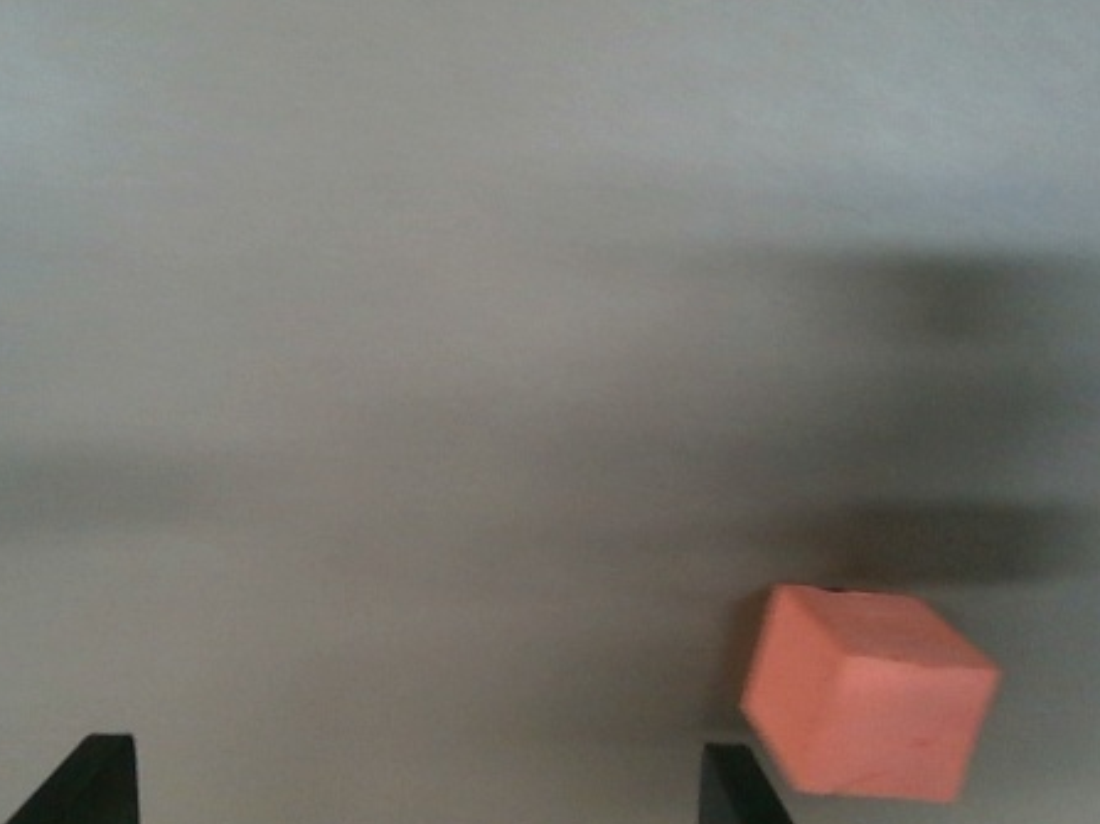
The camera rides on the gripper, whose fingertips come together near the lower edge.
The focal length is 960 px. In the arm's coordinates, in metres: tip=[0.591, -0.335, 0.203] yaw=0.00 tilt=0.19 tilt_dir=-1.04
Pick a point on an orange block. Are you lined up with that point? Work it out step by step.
Orange block: pixel (869, 697)
Where the gripper would land: (400, 468)
Gap right in the picture ~ 0.162 m
Gap up in the picture ~ -0.074 m
Picture right, in the arm's axes = (cos(yaw), sin(yaw)) = (cos(0.00), sin(0.00)) = (1.000, 0.000)
Picture up, in the arm's axes = (-sin(yaw), cos(yaw)) = (0.000, 1.000)
Move = gap right * picture right + gap up * picture up = 0.162 * (1.000, 0.000) + (-0.074) * (0.000, 1.000) = (0.162, -0.074) m
New position = tip + move = (0.591, -0.335) + (0.162, -0.074) = (0.753, -0.409) m
Distance to move = sqrt(0.162**2 + (-0.074)**2) = 0.178 m
Lined up (within 0.02 m)? 0.178 >= 0.02, so no
